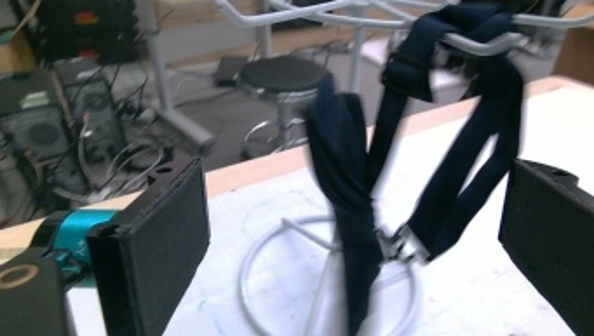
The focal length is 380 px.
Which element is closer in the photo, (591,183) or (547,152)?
(591,183)

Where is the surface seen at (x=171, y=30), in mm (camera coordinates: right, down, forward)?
(-579, -638, 1766)

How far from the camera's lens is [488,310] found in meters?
0.270

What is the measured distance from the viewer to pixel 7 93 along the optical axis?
1.304 meters

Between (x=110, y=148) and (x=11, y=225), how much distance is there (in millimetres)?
433

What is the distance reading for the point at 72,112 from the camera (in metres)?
1.449

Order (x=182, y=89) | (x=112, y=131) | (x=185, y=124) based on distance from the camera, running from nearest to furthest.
(x=112, y=131)
(x=185, y=124)
(x=182, y=89)

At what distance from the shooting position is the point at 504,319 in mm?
265

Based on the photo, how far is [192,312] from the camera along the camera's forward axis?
0.271 metres

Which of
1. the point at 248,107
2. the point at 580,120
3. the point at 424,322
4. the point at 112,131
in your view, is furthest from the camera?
the point at 248,107

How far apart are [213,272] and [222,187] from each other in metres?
0.135

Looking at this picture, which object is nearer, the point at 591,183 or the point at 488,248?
the point at 488,248

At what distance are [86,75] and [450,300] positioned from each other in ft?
5.252

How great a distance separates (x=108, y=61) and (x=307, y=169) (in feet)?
8.600

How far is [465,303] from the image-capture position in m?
0.276

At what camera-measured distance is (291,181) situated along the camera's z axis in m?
0.400

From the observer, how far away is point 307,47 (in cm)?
302.8

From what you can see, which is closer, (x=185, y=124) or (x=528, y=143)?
(x=528, y=143)

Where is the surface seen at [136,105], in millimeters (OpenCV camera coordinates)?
(-844, -332, 2035)

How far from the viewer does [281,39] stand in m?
2.935

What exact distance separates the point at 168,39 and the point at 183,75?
0.780 meters

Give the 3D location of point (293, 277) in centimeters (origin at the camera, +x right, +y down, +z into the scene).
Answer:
(-0.2, 8.5, 29.7)

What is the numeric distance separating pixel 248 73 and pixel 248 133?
1.946 ft
